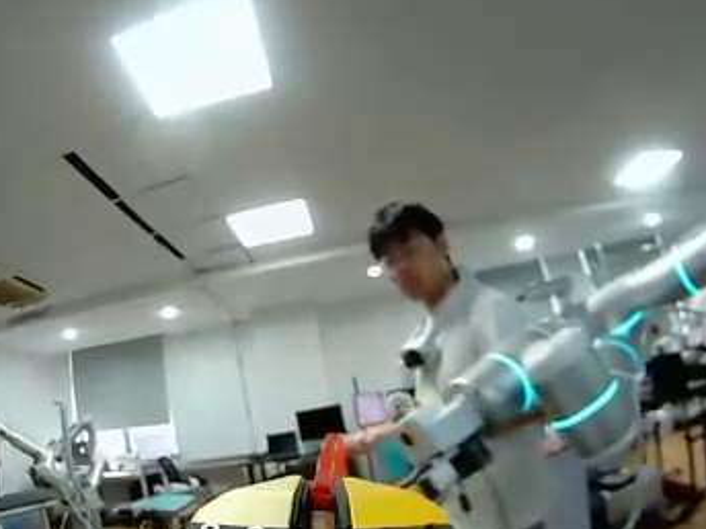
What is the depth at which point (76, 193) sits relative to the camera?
227.1 centimetres

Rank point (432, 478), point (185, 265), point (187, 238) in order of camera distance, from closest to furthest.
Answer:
point (432, 478) < point (187, 238) < point (185, 265)

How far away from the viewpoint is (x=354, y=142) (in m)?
2.59

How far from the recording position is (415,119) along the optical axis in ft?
8.18

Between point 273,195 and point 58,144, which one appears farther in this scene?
point 273,195

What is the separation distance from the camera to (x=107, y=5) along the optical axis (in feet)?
4.06

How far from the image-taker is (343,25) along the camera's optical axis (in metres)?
1.71

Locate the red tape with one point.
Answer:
(329, 466)

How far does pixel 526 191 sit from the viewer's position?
379.1 cm

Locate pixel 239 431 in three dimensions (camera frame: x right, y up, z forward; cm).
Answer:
(-134.9, -199.2, 479.6)

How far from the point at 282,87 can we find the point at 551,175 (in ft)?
8.53

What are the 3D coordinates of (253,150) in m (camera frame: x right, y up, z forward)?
(-0.574, 0.672, 2.442)

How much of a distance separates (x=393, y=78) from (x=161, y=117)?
47.09 inches

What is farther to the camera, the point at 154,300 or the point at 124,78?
the point at 154,300

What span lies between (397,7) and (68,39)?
1.38 meters

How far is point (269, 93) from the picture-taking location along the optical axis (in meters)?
2.02

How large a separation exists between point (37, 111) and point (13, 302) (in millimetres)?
2808

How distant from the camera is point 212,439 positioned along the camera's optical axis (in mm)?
4772
